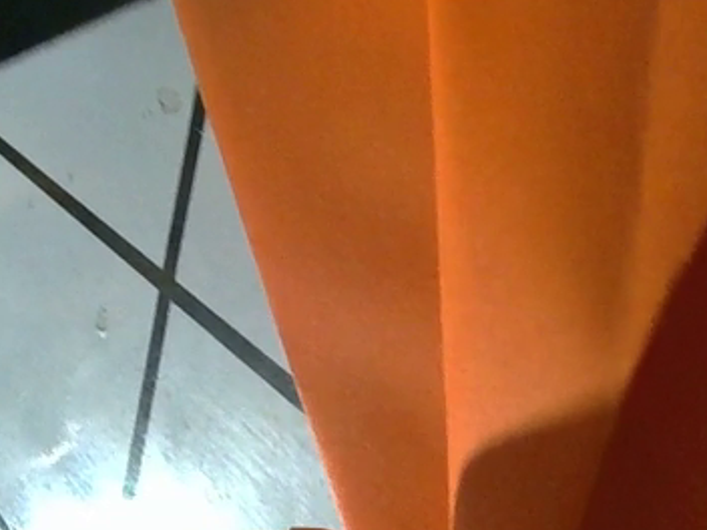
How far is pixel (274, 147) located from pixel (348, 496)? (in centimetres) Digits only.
5.0
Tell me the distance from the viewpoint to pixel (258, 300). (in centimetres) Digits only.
11.9
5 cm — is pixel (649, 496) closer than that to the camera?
No.
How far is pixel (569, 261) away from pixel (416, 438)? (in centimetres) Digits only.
3.2
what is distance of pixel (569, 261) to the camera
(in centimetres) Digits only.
8.2
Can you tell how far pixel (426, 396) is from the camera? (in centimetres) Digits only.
9.8
